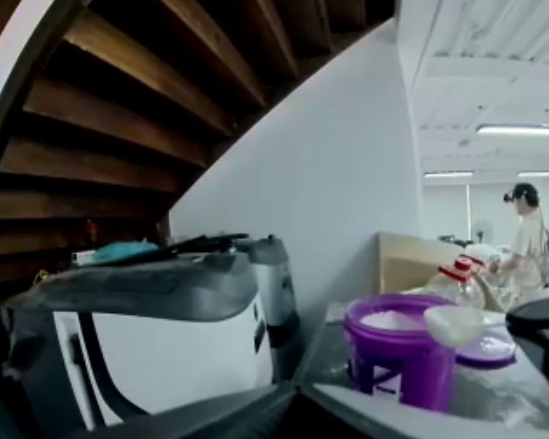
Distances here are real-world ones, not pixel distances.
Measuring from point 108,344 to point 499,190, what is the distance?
6.58 meters

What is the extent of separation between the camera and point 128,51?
0.85 metres

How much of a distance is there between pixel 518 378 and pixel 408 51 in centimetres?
203.9

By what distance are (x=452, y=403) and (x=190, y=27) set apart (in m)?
1.29

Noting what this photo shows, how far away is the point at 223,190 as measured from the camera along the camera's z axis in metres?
1.76

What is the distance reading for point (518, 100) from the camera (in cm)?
231.0

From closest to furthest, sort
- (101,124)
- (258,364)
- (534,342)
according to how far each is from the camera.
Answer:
(534,342)
(258,364)
(101,124)

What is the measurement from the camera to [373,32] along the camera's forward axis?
4.958ft

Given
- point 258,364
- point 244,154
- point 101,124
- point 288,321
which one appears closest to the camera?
point 258,364

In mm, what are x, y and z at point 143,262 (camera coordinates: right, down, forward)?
(-314, 96, 595)

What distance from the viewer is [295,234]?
5.421ft

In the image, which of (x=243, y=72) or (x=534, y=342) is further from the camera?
(x=243, y=72)

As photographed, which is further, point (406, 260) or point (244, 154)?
point (244, 154)

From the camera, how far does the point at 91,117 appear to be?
37.05 inches

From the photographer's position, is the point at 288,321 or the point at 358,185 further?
the point at 358,185

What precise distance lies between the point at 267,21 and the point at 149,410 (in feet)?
4.68

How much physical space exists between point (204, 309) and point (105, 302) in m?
0.19

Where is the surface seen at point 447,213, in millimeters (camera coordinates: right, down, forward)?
(3617, -213, 4908)

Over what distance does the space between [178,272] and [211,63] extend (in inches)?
40.38

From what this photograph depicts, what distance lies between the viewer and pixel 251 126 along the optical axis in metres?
1.68

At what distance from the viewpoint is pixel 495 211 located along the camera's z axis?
4.54m

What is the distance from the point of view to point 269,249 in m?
1.23

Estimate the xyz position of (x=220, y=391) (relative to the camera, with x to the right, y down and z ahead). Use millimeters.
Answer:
(-115, 342, 460)
